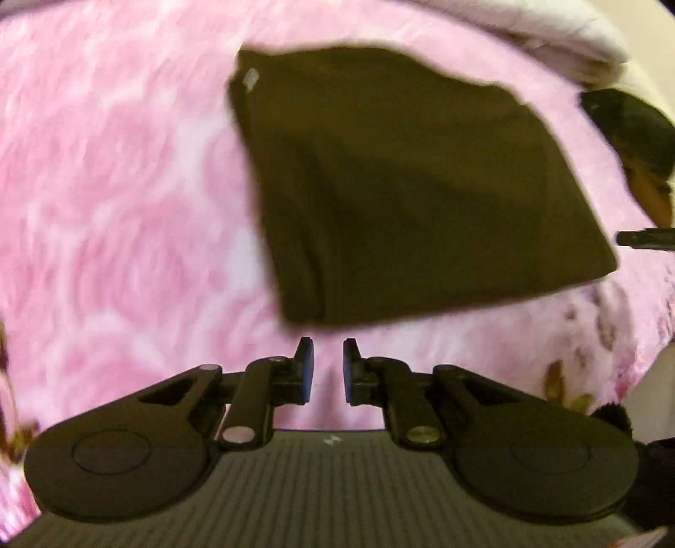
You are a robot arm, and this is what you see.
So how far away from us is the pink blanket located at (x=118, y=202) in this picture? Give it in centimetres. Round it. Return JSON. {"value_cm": 20}
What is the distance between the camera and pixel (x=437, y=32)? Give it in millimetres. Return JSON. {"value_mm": 445}
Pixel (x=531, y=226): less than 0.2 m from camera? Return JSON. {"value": false}
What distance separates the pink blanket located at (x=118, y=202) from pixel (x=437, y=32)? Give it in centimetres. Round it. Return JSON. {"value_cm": 61}
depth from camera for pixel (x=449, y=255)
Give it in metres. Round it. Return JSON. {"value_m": 0.26}
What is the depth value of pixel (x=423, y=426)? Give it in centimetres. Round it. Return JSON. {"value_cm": 6}
